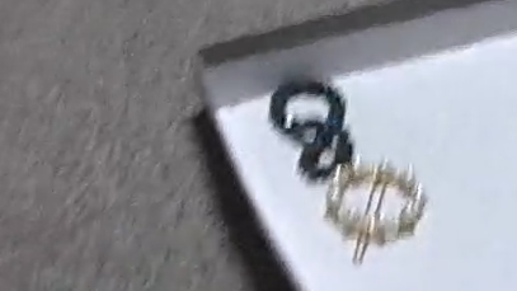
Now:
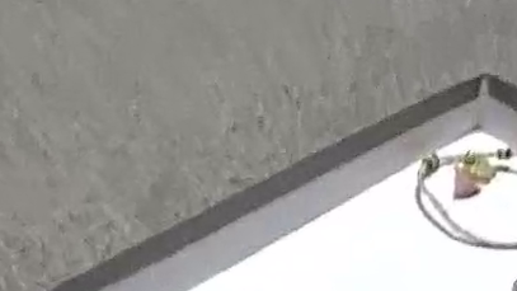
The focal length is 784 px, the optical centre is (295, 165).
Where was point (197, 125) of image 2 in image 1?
out of view
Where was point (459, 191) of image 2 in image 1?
out of view
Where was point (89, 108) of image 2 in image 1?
out of view
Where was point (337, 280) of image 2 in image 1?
out of view
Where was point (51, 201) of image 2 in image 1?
out of view
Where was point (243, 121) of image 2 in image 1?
out of view
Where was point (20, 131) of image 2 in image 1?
out of view
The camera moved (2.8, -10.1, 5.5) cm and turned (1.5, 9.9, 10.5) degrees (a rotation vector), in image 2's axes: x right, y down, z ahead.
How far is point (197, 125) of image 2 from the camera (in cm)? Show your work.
Match in image 1: out of view, so can't triangulate
Depth ≈ 42.8 cm
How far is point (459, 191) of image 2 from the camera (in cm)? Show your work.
Match in image 1: out of view, so can't triangulate
Depth ≈ 37.2 cm
